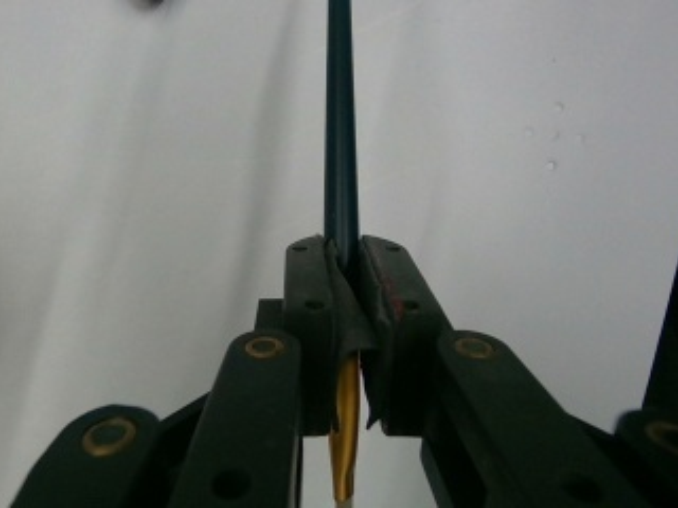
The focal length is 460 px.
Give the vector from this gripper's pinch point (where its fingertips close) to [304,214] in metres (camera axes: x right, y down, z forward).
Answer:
(-0.013, -0.023, 0.067)

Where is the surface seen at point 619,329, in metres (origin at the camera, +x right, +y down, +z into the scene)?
(0.108, 0.029, 0.187)

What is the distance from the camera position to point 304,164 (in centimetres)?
18.1

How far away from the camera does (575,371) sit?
0.611 ft

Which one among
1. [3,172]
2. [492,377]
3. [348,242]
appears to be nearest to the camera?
[492,377]

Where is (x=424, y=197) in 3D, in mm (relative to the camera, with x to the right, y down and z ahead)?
(33, -22, 183)

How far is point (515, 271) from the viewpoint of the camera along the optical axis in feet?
0.61

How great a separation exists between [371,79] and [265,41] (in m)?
0.04

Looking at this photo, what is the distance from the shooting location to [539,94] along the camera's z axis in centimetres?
18.5

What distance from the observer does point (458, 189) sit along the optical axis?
7.23 inches

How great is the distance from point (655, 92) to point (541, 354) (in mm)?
110

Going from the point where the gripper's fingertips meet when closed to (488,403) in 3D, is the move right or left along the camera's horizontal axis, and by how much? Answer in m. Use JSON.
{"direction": "right", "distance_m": 0.020}

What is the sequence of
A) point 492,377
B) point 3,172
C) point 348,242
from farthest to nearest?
point 3,172 > point 348,242 > point 492,377

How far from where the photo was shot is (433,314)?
0.255 ft

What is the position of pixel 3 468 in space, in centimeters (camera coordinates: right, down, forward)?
(-13.7, 8.8, 17.5)

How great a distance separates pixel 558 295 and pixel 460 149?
68 mm

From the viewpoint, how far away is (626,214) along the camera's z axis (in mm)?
187

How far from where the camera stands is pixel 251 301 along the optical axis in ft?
0.59

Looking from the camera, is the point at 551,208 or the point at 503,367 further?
the point at 551,208

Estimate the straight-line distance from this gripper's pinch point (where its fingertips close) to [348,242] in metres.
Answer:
0.01

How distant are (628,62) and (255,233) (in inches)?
6.24

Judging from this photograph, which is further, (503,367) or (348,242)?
(348,242)

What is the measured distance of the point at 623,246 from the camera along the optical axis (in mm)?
187

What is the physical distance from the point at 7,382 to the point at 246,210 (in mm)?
121

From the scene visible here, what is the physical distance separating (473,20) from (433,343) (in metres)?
0.15

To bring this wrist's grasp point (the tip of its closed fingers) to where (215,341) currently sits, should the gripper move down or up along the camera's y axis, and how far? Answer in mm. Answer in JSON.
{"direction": "down", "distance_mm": 27}

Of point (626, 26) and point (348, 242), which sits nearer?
point (348, 242)
